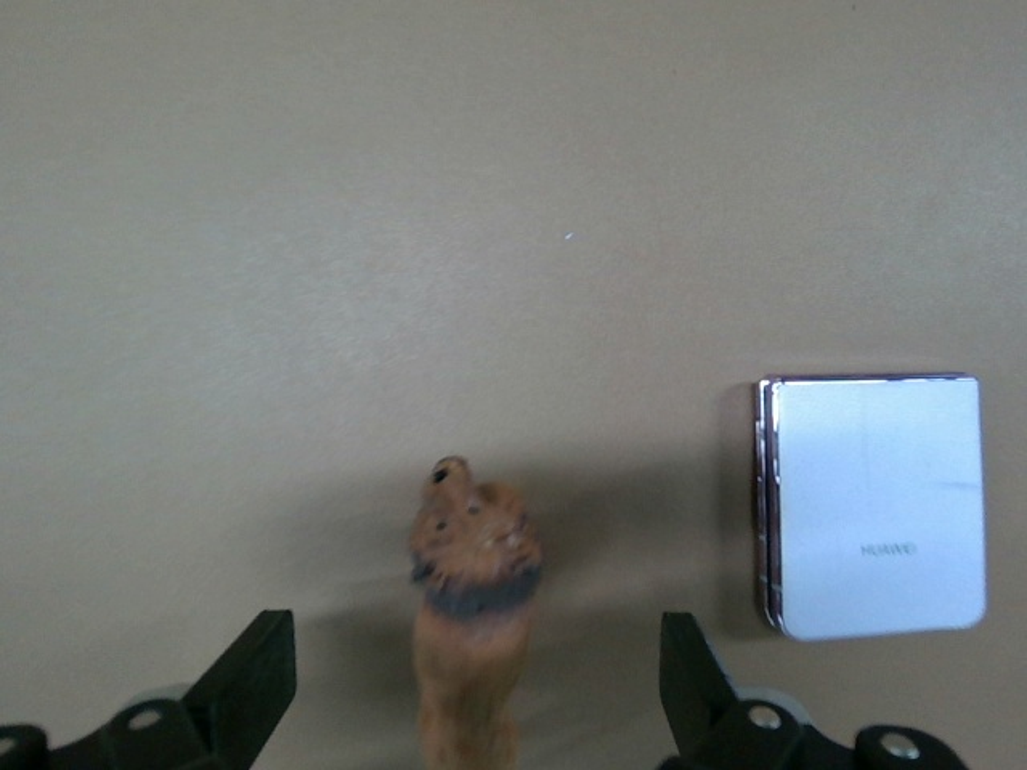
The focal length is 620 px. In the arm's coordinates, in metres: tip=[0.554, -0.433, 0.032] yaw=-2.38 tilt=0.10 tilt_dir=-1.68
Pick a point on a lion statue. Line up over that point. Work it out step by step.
Lion statue: pixel (469, 616)
Where the gripper would land: (479, 626)
Offset right in the image ≈ -0.002 m
Offset up in the image ≈ 0.009 m
Image right, in the arm's axes = (cos(yaw), sin(yaw)) = (cos(-2.38), sin(-2.38)) = (-0.724, -0.690)
Image up, in the arm's axes = (-sin(yaw), cos(yaw)) = (0.690, -0.724)
Move = offset right × image right + offset up × image up = -0.002 × (-0.724, -0.690) + 0.009 × (0.690, -0.724) = (0.008, -0.005) m
Target = tip + move = (0.554, -0.433) + (0.008, -0.005) = (0.562, -0.438) m
Length of the move = √(0.008² + (-0.005)²) = 0.009 m
Lined up to begin with (within 0.02 m)? 0.009 < 0.02, so yes
